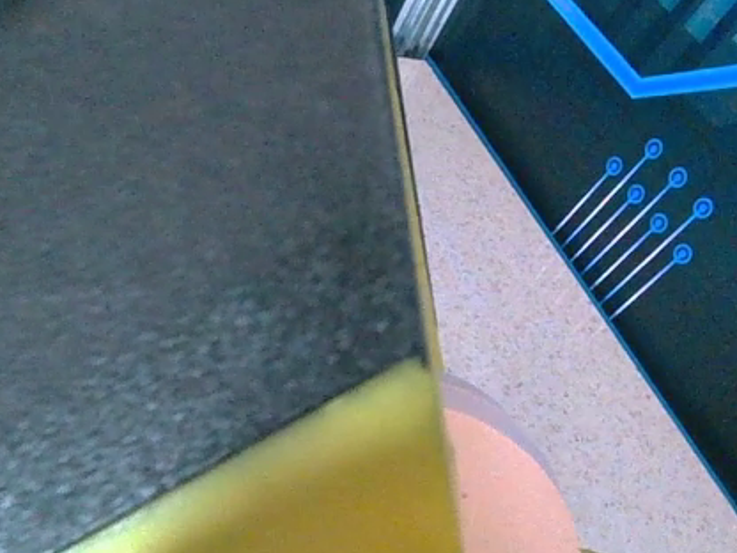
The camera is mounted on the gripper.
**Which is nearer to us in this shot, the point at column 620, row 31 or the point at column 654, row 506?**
the point at column 654, row 506

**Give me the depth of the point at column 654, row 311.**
about 644 millimeters

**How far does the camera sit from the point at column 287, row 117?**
about 40 millimeters

